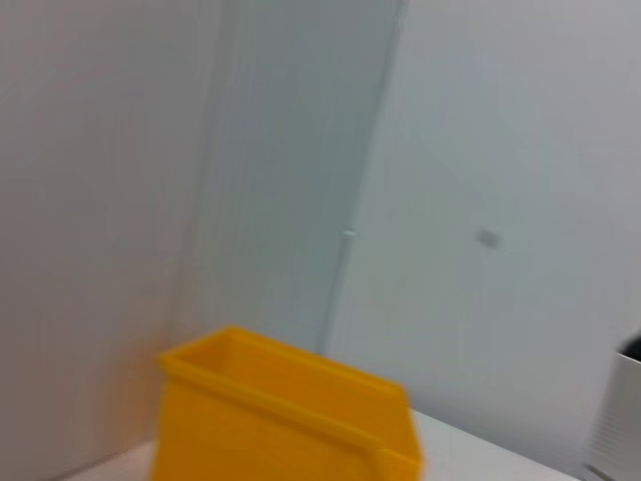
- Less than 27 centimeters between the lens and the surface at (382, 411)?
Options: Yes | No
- No
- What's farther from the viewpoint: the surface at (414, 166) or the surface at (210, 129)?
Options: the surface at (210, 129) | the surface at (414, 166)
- the surface at (414, 166)
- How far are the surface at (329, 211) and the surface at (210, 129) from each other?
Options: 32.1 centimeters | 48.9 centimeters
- 32.1 centimeters
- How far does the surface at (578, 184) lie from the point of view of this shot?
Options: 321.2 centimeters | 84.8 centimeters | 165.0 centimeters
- 84.8 centimeters
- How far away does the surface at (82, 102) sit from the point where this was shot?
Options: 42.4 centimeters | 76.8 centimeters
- 42.4 centimeters
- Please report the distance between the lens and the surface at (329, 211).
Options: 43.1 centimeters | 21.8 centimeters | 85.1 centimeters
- 85.1 centimeters
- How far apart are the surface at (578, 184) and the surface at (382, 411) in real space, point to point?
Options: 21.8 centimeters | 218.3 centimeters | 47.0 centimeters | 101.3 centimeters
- 47.0 centimeters
